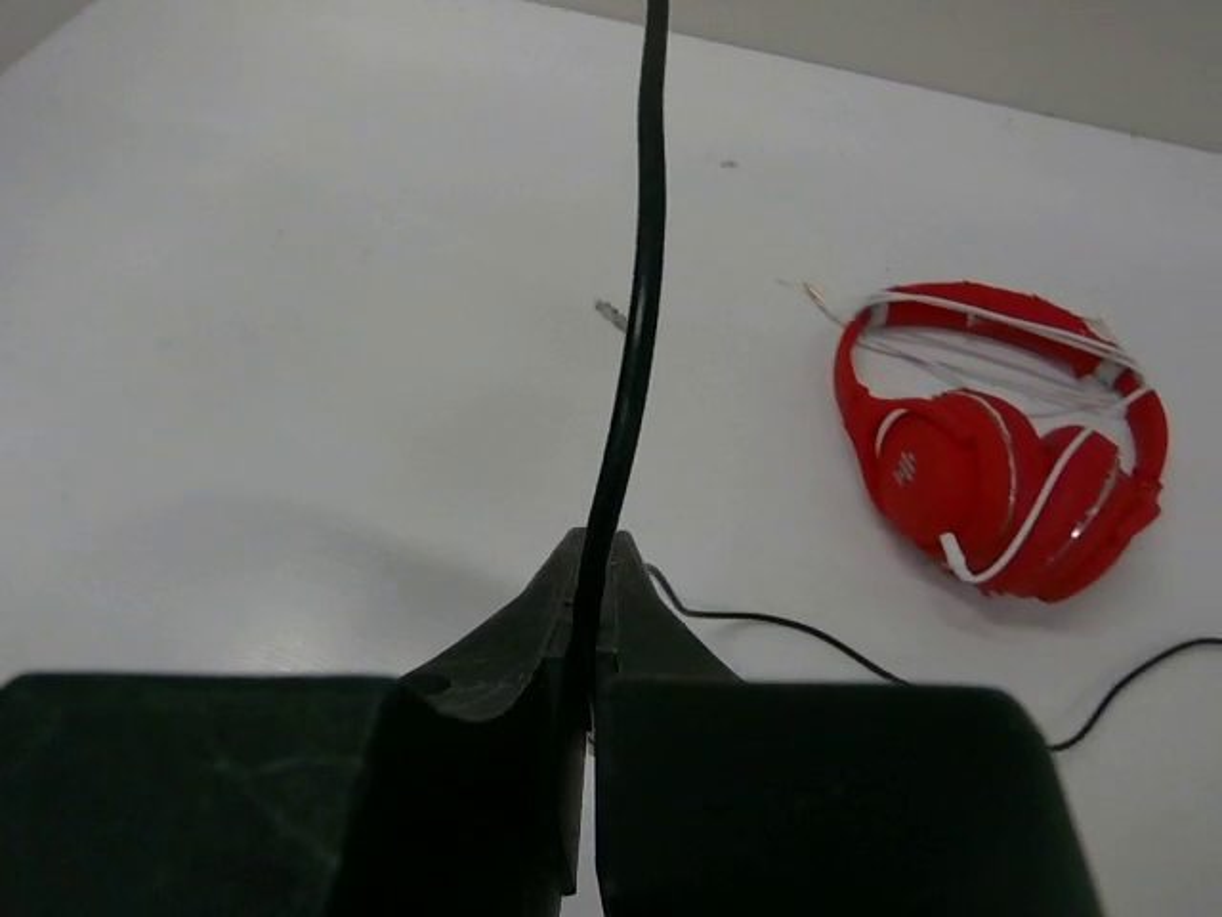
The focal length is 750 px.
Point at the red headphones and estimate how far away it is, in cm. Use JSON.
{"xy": [1003, 449], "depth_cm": 34.0}
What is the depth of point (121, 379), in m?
0.444
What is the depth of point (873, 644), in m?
0.373
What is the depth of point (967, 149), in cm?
56.2
